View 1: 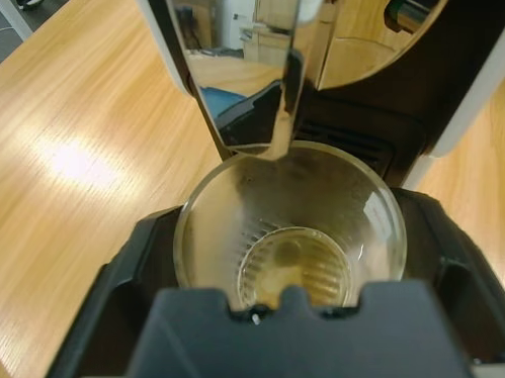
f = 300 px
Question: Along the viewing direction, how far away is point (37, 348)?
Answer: 191 millimeters

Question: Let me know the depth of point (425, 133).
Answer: 89 millimeters

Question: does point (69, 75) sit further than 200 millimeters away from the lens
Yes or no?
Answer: yes

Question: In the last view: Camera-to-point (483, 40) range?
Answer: 65 millimeters

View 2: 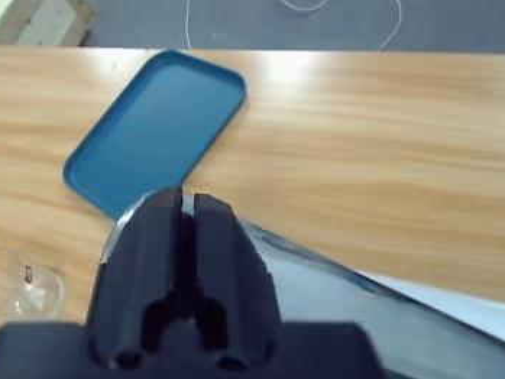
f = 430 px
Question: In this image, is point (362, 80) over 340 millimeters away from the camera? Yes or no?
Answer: yes

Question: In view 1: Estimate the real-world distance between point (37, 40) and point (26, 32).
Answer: 1373 millimeters

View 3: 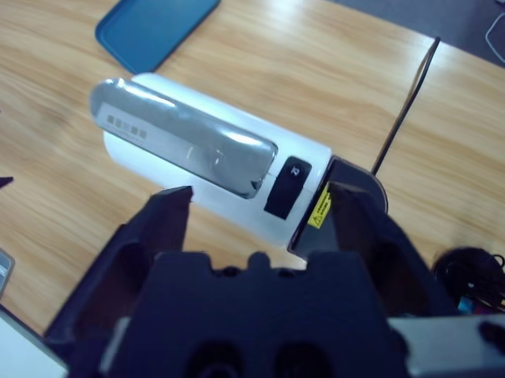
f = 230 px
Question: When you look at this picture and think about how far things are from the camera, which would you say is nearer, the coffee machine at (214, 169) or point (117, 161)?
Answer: the coffee machine at (214, 169)

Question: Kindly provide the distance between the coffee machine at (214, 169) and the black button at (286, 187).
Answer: 59 millimeters

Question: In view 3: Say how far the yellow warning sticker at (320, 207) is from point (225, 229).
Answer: 219 millimeters

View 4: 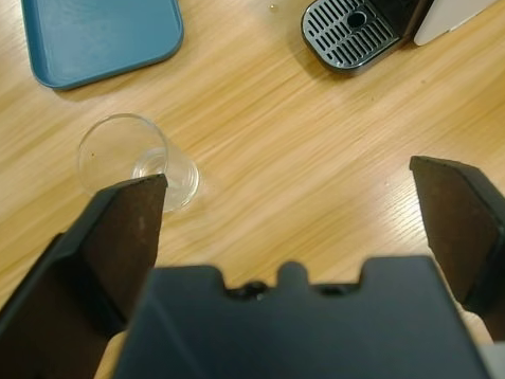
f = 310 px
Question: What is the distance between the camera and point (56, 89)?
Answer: 368 millimeters

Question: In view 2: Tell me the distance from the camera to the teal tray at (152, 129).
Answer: 549 millimeters

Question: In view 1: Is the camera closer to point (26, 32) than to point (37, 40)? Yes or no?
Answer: no

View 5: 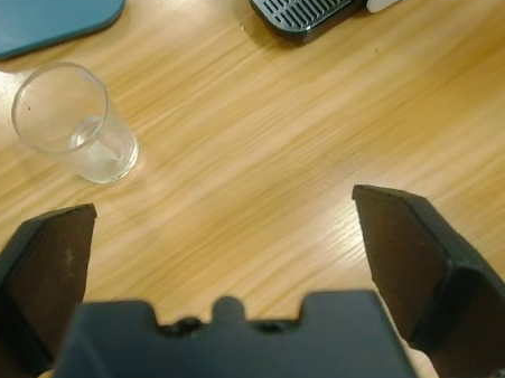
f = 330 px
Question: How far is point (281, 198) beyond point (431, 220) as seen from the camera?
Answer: 227 millimeters

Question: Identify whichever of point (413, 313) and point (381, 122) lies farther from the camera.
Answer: point (381, 122)

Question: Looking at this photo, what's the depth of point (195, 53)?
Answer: 352 millimeters

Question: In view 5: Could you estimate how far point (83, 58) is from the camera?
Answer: 347 millimeters

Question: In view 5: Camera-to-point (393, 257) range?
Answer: 97 millimeters

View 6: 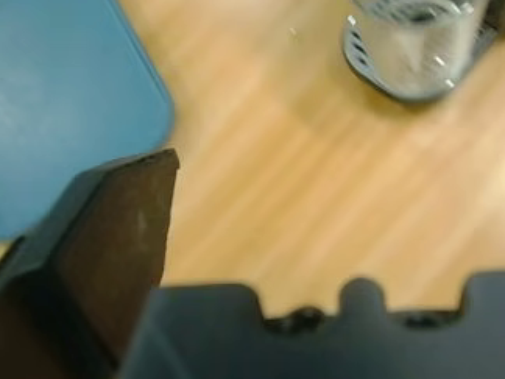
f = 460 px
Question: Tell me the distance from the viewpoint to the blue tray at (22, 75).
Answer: 404 millimeters

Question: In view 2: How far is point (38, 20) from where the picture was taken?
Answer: 1205 millimeters

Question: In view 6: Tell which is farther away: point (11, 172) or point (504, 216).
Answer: point (11, 172)

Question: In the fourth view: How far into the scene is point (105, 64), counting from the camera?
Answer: 366 millimeters

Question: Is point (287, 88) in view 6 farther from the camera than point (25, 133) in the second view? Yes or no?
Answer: no

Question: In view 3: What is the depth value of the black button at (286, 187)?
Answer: 179 millimeters

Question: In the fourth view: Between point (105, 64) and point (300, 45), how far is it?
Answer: 213 millimeters

